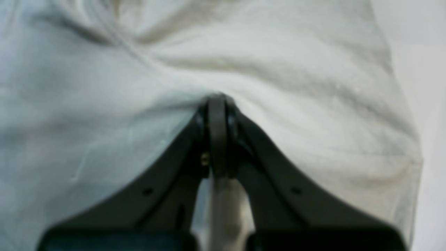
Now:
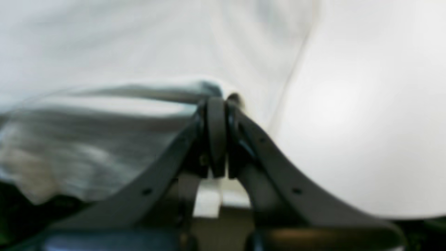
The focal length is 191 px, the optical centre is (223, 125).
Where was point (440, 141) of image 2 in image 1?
out of view
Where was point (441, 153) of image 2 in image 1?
out of view
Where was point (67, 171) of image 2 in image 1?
out of view
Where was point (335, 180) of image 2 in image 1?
out of view
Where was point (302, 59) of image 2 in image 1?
out of view
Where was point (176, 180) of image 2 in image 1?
on the gripper
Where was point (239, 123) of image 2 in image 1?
on the gripper
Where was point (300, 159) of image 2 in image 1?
out of view
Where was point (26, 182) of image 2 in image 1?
out of view
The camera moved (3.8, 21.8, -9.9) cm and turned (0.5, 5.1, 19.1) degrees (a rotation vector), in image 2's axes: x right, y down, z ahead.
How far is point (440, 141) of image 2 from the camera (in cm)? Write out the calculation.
Same point in image 1: out of view, so can't triangulate
Depth ≈ 19.8 cm
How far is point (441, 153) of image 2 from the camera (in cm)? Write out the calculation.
Same point in image 1: out of view, so can't triangulate
Depth ≈ 19.7 cm
